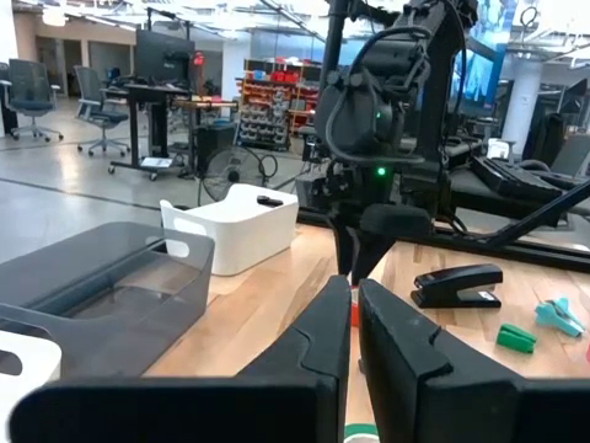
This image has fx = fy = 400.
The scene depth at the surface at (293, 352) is 0.066 m.
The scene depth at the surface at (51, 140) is 5.497 m.
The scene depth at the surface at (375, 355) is 0.084 m.
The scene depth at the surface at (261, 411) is 0.036 m.
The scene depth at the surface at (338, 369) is 0.062 m.
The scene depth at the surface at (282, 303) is 0.502 m.
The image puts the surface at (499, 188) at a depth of 1.023 m.
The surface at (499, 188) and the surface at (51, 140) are 5.953 m apart.
